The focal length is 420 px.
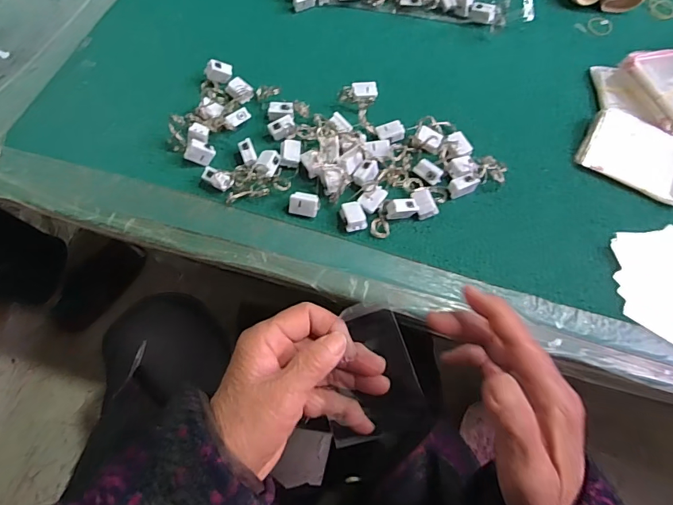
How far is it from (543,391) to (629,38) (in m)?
0.522

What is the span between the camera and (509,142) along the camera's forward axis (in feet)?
1.538

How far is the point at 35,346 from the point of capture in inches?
34.59

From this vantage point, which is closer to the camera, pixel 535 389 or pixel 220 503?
pixel 220 503

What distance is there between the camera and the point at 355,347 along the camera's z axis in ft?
0.993

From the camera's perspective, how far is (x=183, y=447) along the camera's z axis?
0.804ft

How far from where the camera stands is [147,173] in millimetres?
422

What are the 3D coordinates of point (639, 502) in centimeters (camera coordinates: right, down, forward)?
(54.9, 44.8, 88.1)

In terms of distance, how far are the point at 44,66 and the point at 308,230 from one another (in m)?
0.382

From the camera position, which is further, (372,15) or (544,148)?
(372,15)

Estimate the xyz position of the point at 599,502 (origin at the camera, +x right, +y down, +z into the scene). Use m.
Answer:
(0.143, 0.135, 0.264)

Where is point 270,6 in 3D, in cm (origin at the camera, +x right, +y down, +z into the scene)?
(-8.7, -32.7, 52.0)

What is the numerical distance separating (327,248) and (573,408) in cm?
22.3

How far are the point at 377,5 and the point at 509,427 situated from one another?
509 millimetres

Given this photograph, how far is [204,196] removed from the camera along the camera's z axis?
0.416 meters

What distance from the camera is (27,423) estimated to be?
0.849 meters

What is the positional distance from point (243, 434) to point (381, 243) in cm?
22.4

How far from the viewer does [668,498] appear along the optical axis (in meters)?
0.893

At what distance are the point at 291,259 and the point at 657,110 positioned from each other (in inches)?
16.94

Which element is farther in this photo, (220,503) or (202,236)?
(202,236)

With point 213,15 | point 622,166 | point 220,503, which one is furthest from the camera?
point 213,15

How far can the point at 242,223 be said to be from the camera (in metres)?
0.411

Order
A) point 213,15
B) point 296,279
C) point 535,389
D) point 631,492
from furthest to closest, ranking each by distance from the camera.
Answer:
point 631,492, point 213,15, point 296,279, point 535,389
